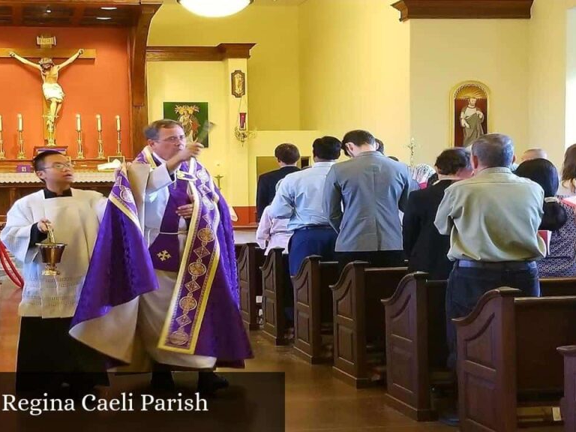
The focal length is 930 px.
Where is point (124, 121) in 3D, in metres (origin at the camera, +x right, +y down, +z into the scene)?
(-2.87, -1.66, 16.38)

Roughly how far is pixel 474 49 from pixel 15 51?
8022 millimetres

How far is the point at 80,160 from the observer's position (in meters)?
16.0

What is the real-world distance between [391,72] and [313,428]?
884 cm

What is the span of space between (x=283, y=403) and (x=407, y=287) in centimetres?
106

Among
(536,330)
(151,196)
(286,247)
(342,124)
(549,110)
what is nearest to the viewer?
(536,330)

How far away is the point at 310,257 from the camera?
22.4ft

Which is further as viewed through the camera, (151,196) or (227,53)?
(227,53)

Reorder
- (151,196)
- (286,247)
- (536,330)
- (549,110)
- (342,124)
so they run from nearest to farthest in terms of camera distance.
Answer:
(536,330), (151,196), (286,247), (549,110), (342,124)

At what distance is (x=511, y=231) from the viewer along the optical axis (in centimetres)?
452

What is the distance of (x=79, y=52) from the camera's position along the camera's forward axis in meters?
16.1

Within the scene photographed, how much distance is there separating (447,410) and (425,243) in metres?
0.97

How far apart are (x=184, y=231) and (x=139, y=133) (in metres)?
10.8

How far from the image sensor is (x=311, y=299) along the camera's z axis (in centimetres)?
686

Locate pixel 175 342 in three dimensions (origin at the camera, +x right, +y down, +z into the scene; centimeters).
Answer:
(-66, 74, 544)

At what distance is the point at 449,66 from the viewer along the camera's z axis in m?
12.4

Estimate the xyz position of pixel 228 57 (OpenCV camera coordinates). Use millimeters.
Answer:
(-1080, -2875, 16826)

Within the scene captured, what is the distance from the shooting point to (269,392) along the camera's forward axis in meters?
5.68

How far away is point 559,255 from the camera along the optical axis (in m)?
5.38

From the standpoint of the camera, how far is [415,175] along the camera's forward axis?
8.93 meters

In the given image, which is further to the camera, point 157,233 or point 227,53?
point 227,53

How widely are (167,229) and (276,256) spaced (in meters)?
2.39

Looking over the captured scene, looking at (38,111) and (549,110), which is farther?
(38,111)
